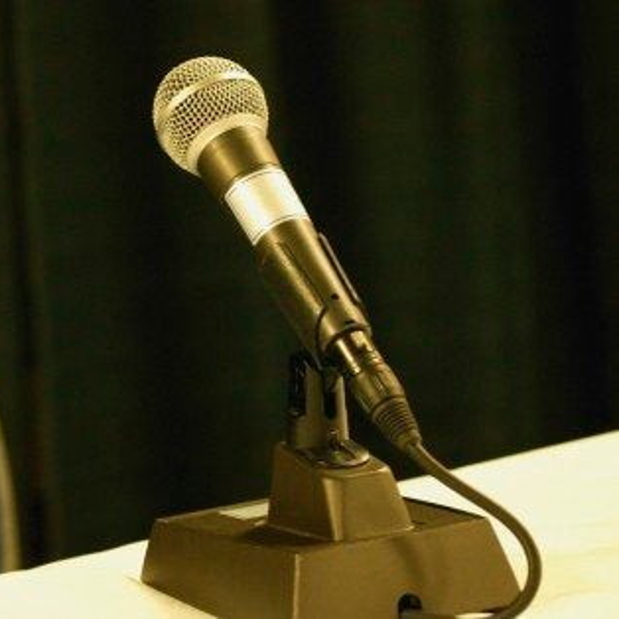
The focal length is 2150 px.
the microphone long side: 0.195 metres
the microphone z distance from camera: 0.936 metres
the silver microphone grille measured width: 0.051 metres
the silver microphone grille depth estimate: 0.980 metres
